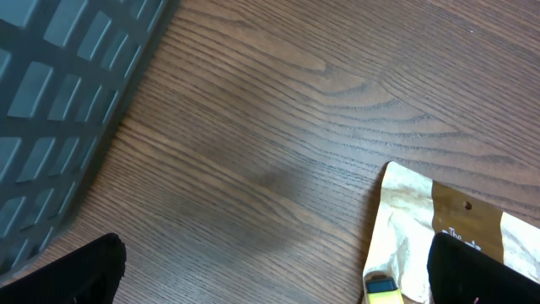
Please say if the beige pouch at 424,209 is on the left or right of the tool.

right

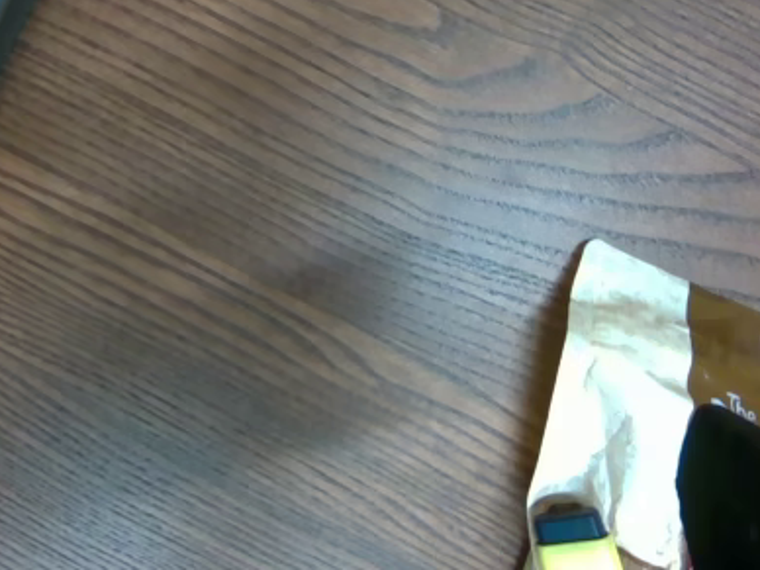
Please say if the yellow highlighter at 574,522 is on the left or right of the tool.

right

